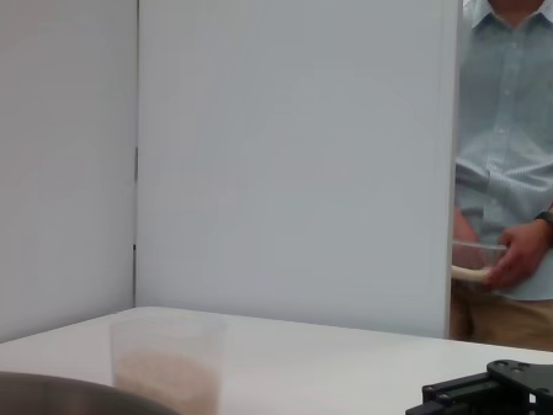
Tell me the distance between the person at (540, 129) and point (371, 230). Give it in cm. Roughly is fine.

74 centimeters

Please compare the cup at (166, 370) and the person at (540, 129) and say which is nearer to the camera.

The cup

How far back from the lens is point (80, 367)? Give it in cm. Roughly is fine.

63 centimeters

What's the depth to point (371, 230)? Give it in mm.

831 millimeters

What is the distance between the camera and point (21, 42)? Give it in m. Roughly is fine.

0.76 meters

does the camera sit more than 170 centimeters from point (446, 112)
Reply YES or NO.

NO

